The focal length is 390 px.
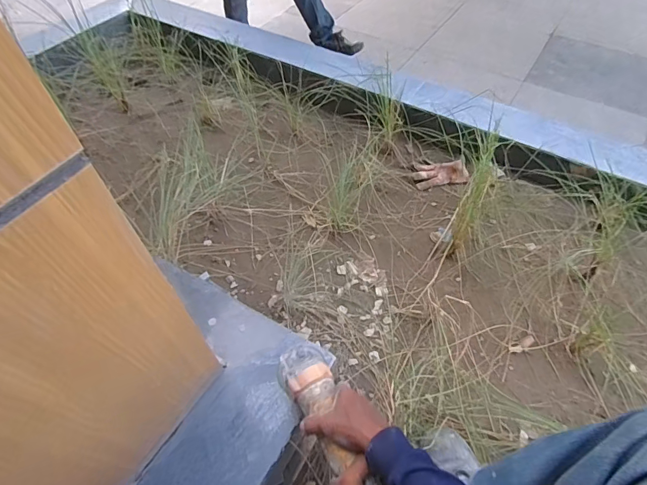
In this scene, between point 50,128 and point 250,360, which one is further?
point 250,360

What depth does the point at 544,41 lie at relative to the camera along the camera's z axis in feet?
7.246

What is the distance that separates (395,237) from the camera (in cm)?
102.8

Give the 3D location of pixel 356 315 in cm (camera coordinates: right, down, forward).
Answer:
(7.6, 16.8, 89.9)

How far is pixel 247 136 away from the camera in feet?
4.074

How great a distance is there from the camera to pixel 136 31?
1.483 meters

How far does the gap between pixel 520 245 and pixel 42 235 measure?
1.029 meters

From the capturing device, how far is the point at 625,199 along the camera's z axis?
0.976 meters

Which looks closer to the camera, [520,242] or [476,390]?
[476,390]

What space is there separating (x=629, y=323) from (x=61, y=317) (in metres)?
1.051

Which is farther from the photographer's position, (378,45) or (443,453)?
(378,45)

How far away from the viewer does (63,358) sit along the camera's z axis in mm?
388

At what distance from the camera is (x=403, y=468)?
45.4cm

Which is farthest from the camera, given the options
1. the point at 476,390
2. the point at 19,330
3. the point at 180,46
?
the point at 180,46

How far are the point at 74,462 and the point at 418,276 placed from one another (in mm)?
736

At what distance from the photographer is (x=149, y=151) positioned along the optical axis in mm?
1257

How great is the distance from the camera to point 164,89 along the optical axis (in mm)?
1429

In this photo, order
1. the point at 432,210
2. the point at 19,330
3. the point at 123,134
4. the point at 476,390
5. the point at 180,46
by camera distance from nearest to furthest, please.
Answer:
1. the point at 19,330
2. the point at 476,390
3. the point at 432,210
4. the point at 123,134
5. the point at 180,46

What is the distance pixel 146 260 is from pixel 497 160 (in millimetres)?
962

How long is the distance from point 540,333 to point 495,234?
0.290 metres

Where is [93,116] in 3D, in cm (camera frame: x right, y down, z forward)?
(-77.9, -42.5, 132.6)

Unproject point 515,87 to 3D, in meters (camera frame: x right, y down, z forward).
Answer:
(0.975, -0.790, 1.979)

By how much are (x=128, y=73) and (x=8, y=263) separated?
1.422 meters
